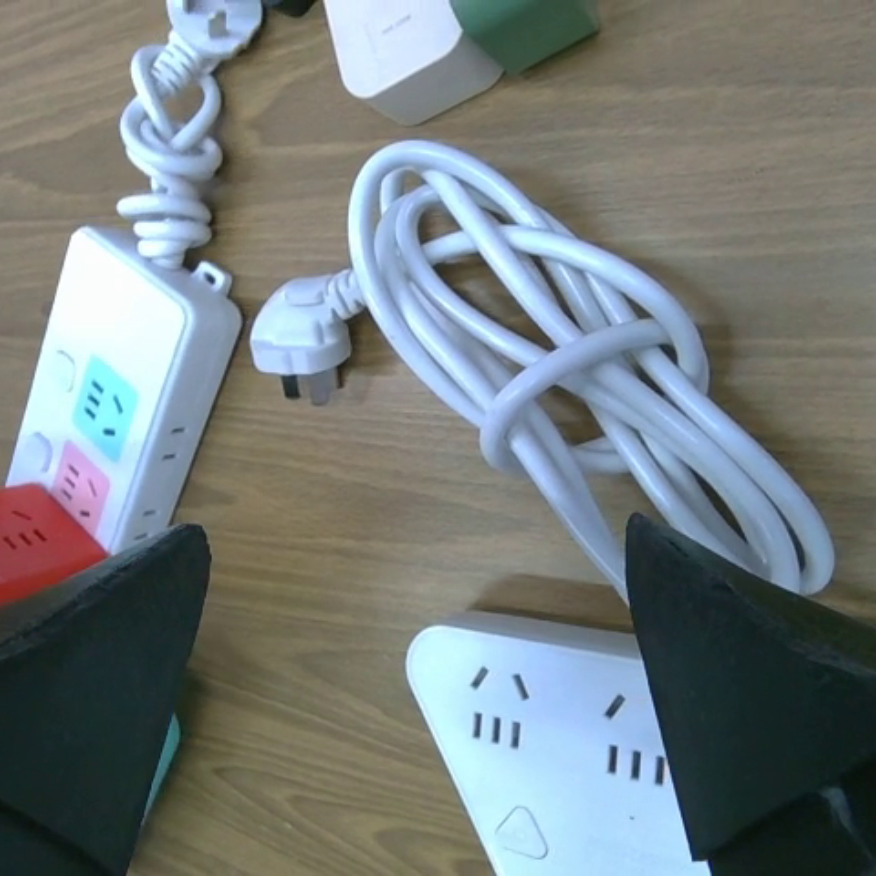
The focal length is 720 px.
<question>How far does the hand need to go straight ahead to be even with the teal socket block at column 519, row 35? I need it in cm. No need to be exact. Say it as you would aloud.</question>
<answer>thirteen centimetres</answer>
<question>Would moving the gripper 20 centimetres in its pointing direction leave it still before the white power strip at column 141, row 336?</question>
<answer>no</answer>
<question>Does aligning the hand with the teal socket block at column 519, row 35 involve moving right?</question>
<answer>yes</answer>
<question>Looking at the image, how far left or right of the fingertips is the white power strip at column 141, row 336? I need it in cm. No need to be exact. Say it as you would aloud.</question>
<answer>left: eleven centimetres</answer>
